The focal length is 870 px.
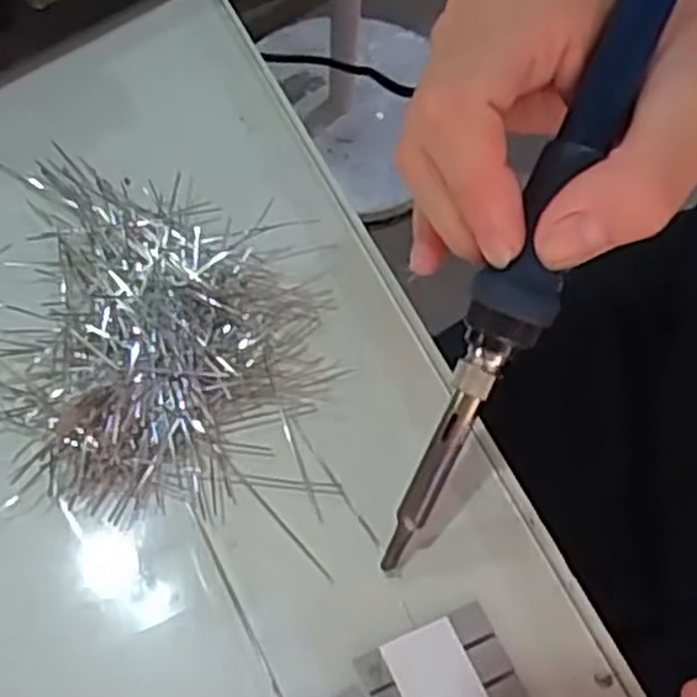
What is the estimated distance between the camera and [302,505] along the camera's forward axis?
0.857 feet

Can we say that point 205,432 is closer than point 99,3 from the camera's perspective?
Yes

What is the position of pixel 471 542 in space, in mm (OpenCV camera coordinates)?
(36, 57, 259)

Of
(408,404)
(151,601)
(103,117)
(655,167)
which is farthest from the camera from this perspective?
(103,117)

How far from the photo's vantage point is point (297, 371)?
278 mm

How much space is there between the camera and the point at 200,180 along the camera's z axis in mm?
304

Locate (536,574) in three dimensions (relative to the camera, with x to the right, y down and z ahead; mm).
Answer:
(53, 65, 256)

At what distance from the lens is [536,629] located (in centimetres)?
24.9

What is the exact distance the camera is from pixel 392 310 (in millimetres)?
291

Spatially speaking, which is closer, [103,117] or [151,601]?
[151,601]

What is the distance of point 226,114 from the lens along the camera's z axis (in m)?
0.322

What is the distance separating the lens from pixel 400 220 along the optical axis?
4.002ft

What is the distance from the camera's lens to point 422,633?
0.795 ft

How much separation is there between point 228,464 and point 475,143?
0.120 metres

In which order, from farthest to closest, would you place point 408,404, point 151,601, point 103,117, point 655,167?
point 103,117 > point 408,404 > point 151,601 > point 655,167

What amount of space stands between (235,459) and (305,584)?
0.043 m

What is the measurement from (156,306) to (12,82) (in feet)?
0.392

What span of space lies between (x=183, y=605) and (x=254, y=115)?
0.177 meters

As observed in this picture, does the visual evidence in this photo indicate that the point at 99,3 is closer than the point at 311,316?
No

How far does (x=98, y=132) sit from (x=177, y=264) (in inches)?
2.76

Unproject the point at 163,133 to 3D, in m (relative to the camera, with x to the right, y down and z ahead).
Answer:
(-0.069, -0.080, 0.315)

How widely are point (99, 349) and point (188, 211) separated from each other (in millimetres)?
59

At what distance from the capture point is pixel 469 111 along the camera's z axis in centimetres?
20.7
